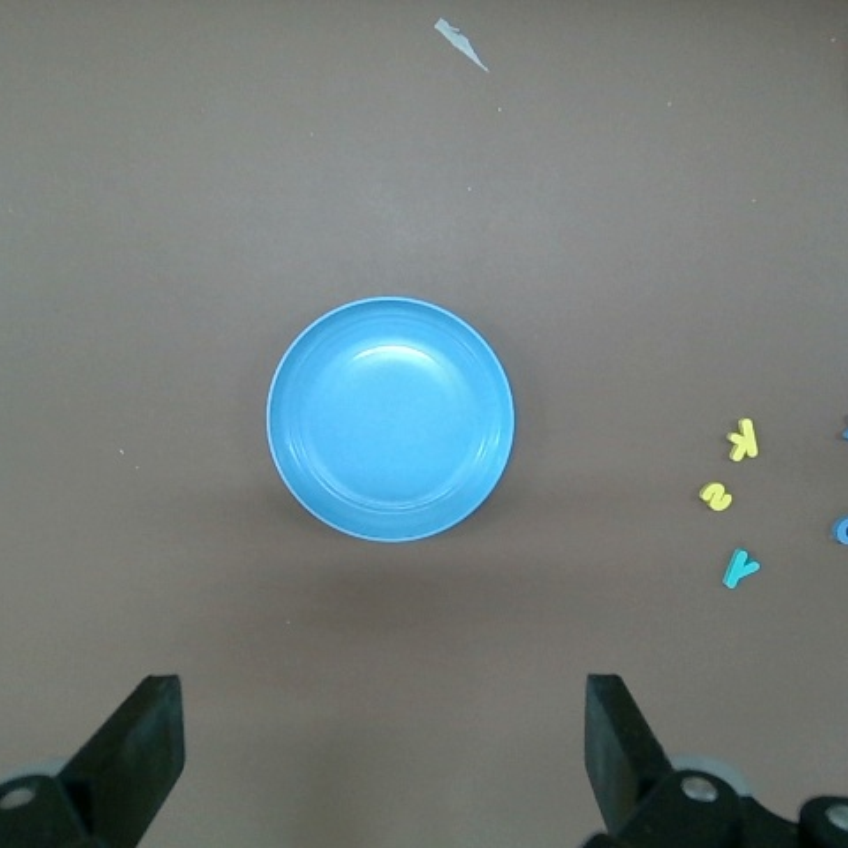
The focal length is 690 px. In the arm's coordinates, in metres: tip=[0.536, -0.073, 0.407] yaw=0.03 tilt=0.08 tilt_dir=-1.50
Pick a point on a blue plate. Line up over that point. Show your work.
Blue plate: at (393, 419)
Spot straight below the gripper: (415, 426)
Offset right in the image ≈ -0.018 m
Offset up in the image ≈ 0.007 m
Image right, in the arm's axes = (cos(yaw), sin(yaw)) = (cos(0.03), sin(0.03)) = (1.000, 0.030)
Image up, in the arm's axes = (-sin(yaw), cos(yaw)) = (-0.030, 1.000)
Move = offset right × image right + offset up × image up = -0.018 × (1.000, 0.030) + 0.007 × (-0.030, 1.000) = (-0.018, 0.006) m
New position = tip + move = (0.536, -0.073) + (-0.018, 0.006) = (0.518, -0.067) m
Length of the move = √((-0.018)² + 0.006²) = 0.019 m
Already lined up (within 0.02 m)? 0.019 < 0.02, so yes
